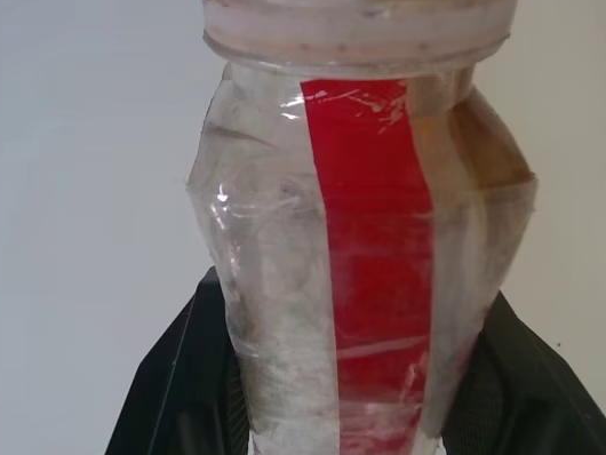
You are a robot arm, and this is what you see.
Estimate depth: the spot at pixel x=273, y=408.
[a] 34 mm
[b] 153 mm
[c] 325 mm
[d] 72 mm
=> [d] 72 mm
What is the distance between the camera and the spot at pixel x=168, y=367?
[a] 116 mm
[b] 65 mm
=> [b] 65 mm
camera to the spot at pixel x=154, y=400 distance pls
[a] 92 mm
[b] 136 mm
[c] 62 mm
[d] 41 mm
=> [c] 62 mm
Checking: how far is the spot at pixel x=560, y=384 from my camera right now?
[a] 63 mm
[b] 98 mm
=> [a] 63 mm
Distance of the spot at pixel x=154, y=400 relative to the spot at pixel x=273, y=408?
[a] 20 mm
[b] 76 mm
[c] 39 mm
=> [a] 20 mm
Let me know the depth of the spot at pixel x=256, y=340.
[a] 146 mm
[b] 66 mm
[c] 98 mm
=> [b] 66 mm
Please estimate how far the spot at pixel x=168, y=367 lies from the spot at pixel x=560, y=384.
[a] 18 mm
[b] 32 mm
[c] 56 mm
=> [c] 56 mm
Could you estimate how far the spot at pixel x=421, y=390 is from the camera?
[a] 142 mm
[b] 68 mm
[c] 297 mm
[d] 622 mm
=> [b] 68 mm
